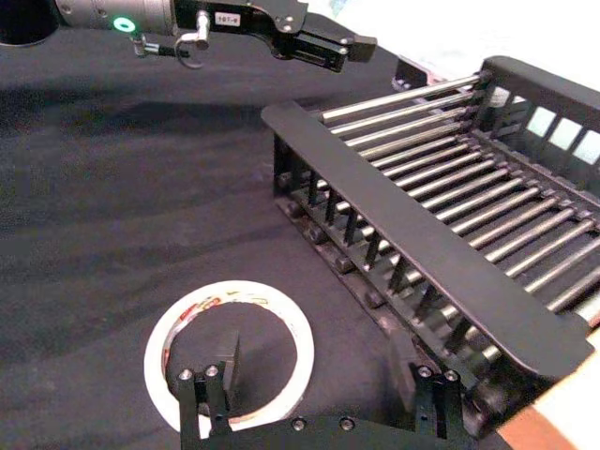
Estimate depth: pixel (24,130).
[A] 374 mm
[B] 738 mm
[A] 374 mm
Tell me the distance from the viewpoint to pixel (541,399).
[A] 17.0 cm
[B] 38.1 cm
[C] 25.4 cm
[A] 17.0 cm
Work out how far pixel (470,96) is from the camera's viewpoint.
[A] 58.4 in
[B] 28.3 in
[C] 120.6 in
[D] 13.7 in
[D] 13.7 in
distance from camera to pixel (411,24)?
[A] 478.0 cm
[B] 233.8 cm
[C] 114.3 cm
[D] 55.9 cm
[D] 55.9 cm
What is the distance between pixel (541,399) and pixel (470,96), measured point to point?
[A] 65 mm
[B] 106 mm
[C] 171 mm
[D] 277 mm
[D] 277 mm
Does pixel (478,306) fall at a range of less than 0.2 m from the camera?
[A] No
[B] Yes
[B] Yes
